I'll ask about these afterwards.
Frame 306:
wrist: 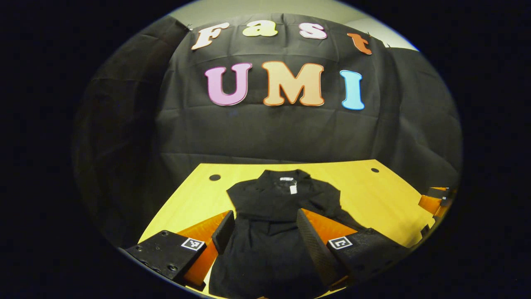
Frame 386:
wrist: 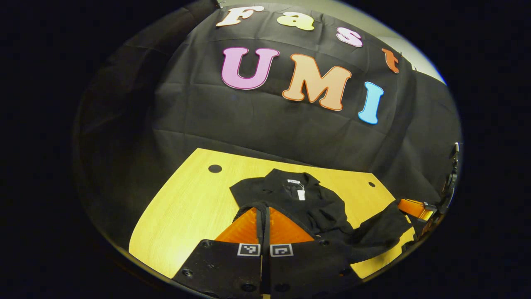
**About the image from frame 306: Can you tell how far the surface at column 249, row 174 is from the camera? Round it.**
55 cm.

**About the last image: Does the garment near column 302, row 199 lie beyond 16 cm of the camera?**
Yep.

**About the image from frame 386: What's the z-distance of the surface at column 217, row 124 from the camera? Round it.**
68 cm.

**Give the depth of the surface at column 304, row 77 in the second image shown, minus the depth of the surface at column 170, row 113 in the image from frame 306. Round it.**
-19 cm.

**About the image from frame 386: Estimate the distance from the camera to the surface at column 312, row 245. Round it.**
6 cm.

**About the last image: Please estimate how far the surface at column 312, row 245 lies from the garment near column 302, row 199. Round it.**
33 cm.

